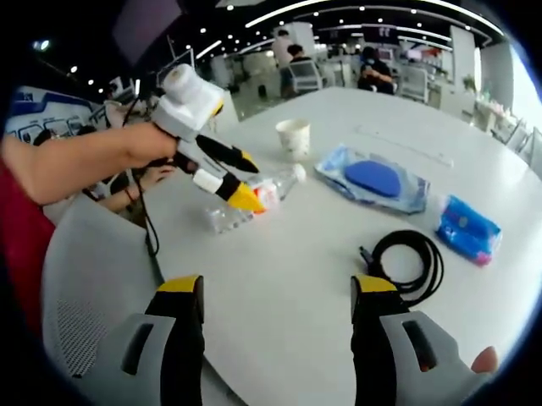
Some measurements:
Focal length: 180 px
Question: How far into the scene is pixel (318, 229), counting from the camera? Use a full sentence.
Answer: The distance from the camera to pixel (318, 229) is 25.0 centimeters.

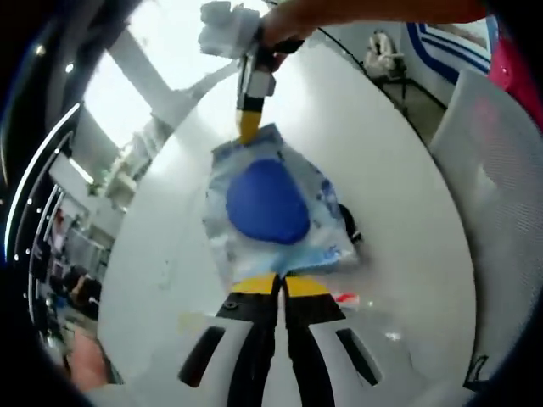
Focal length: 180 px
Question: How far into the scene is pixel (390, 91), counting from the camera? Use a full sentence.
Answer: The distance from the camera to pixel (390, 91) is 129.2 centimeters.

